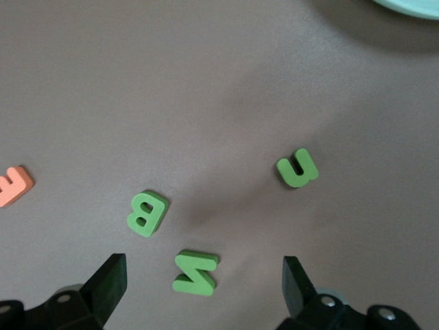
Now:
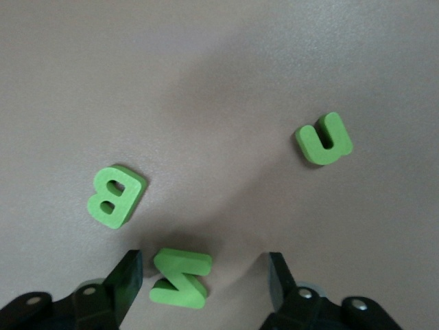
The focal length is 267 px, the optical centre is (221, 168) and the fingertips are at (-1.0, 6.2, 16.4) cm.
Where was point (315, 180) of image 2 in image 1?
[293, 198]
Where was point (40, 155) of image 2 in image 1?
[93, 184]
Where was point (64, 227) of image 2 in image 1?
[110, 237]
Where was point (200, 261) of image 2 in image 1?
[209, 260]
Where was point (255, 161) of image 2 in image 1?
[247, 185]
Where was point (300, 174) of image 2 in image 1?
[281, 194]
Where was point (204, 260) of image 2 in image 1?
[212, 259]
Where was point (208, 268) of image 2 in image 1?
[214, 265]
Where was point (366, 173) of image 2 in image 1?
[331, 192]
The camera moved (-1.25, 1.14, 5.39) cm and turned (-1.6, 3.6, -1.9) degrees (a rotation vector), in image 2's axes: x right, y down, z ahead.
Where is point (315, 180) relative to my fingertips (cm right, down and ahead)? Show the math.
In image 1: (293, 198)
Lens distortion: small
With the camera's turn undone = (293, 198) rotated by (1.6, -3.6, 1.9) degrees = (274, 192)
Disparity in x = 274 - 315 = -41 px
Pixels from centre = 274 - 221 = 53 px
Depth = (focal length * move right - pixels from centre * move ahead) / disparity = (267 * (-1.25) - 53 * 5.39) / (-41) = (-333.75 - 285.67) / (-41) = -619.42 / (-41) = 15.1 cm
Right of the camera = (x - centre x) * depth / focal length = (315 - 221) * 15.1 / 267 = 5.3 cm
Down from the camera = (y - centre y) * depth / focal length = (180 - 168) * 15.1 / 267 = 0.7 cm
Offset = (right, down, depth) - fingertips = (5.3, 0.7, 15.1) - (-1.0, 6.2, 16.4) = (6.3, -5.5, -1.3) cm
If I closed now, would that point be between the fingertips? no
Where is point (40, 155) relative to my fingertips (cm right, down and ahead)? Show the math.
In image 1: (93, 184)
Lens distortion: small
With the camera's turn undone = (93, 184) rotated by (1.6, -3.6, 1.9) degrees = (71, 172)
Disparity in x = 71 - 40 = 31 px
Pixels from centre = 71 - 221 = -150 px
Depth = (focal length * move right - pixels from centre * move ahead) / disparity = (267 * (-1.25) - (-150) * 5.39) / 31 = (-333.75 - (-808.5)) / 31 = 474.75 / 31 = 15.3 cm
Right of the camera = (x - centre x) * depth / focal length = (40 - 221) * 15.3 / 267 = -10.4 cm
Down from the camera = (y - centre y) * depth / focal length = (155 - 168) * 15.3 / 267 = -0.7 cm
Offset = (right, down, depth) - fingertips = (-10.4, -0.7, 15.3) - (-1.0, 6.2, 16.4) = (-9.4, -6.9, -1.1) cm
If I closed now, would that point be between the fingertips? no
